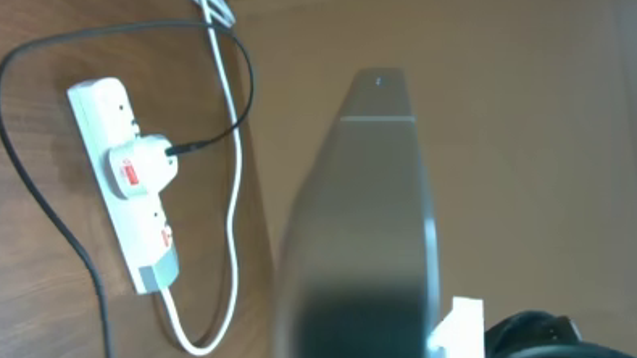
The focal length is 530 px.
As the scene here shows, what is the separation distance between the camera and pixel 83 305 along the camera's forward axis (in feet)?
1.49

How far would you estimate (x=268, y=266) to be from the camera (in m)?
0.91

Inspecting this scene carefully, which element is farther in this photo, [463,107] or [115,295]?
[463,107]

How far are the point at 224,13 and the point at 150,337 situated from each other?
0.53 meters

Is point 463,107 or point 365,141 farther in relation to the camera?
point 463,107

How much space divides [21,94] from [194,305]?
30.5cm

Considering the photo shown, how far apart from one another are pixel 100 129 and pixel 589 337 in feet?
2.67

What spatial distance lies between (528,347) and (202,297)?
1.623ft

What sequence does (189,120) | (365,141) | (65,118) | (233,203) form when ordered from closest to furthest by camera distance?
1. (365,141)
2. (65,118)
3. (189,120)
4. (233,203)

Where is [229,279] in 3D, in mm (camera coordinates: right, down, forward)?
(-120, 141, 747)

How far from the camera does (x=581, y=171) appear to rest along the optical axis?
0.82 metres

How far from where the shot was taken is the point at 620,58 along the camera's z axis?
79.3cm

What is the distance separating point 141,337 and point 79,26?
0.975 feet

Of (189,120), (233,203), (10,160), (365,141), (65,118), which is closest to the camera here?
(365,141)

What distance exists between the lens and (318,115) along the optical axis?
91.3cm

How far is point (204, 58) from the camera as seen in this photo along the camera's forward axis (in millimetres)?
790

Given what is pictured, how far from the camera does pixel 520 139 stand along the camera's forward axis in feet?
2.75

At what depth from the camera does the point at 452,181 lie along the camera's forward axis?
86.8 centimetres

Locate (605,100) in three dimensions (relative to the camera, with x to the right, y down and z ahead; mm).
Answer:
(469, -129, 803)

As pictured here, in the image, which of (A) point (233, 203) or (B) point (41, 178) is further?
(A) point (233, 203)

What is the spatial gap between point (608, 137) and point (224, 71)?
0.63 meters

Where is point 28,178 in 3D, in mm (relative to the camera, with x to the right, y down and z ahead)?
(-211, 0, 418)

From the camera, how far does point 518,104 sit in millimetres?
834
